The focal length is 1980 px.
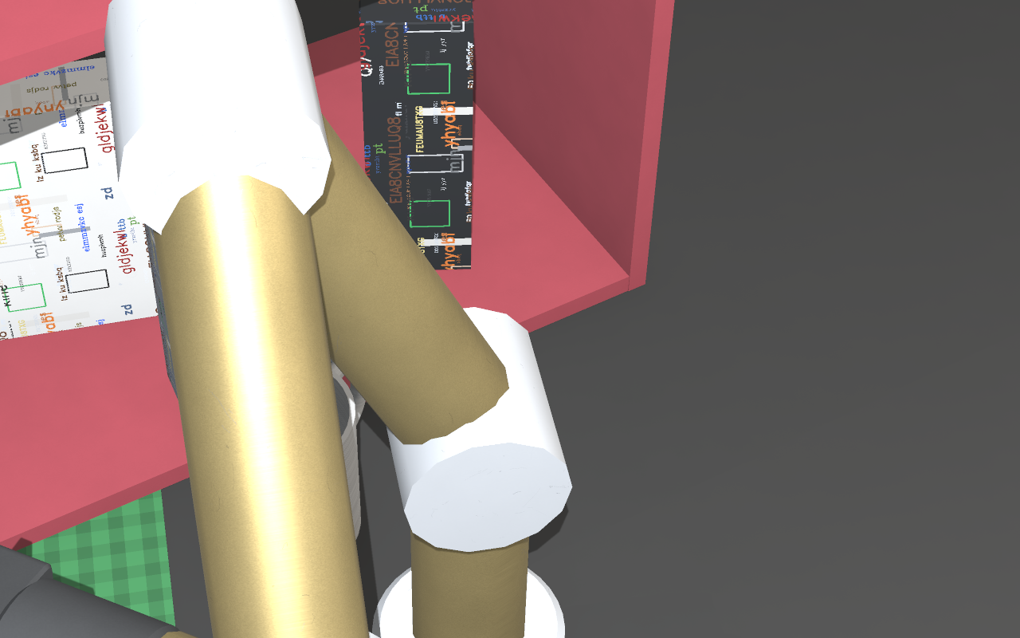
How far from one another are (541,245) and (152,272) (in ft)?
0.862

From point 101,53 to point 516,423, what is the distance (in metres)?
0.634

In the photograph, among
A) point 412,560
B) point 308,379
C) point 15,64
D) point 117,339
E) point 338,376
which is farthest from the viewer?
point 117,339

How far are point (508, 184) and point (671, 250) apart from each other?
0.373ft

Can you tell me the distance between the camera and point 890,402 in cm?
116.9

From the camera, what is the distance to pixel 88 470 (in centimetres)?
110.2

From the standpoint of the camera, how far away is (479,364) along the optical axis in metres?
0.849

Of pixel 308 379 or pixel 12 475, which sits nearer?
pixel 308 379

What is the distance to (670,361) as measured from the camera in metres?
1.188

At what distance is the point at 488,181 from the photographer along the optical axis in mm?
1273

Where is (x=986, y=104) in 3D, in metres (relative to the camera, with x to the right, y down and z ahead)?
(0.327, -0.148, 1.359)

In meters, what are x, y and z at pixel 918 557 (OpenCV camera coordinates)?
(0.225, 0.131, 1.091)

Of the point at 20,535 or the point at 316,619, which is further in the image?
the point at 20,535

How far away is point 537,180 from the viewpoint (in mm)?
1275

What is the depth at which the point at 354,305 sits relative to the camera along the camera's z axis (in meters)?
0.785

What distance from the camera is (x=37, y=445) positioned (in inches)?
43.86

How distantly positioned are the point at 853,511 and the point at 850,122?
1.103ft
